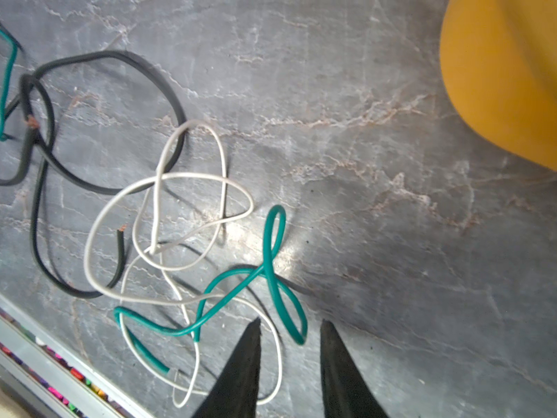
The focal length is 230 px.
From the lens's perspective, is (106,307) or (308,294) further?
(106,307)

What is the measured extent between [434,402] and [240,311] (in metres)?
0.104

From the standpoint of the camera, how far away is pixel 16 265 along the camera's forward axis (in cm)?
18.9

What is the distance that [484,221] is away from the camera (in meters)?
0.095

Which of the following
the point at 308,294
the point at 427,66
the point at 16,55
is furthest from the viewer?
the point at 16,55

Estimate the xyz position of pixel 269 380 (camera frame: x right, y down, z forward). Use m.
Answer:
(-0.005, 0.091, 0.137)

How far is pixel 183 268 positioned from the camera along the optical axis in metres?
0.142

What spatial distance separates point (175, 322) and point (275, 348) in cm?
6.5

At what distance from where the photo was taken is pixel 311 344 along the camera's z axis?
0.413 feet

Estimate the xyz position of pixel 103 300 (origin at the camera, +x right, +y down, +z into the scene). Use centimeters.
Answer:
(-11.8, 5.8, 16.7)

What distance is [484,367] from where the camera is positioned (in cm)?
10.3

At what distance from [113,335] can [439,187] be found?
0.215m

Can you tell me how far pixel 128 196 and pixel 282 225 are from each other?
0.327 ft

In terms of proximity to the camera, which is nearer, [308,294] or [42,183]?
[308,294]

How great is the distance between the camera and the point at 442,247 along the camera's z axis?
0.101 m

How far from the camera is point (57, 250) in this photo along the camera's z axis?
17.4 cm

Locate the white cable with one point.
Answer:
[168, 181]

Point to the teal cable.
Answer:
(269, 253)

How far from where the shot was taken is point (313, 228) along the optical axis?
0.117 metres
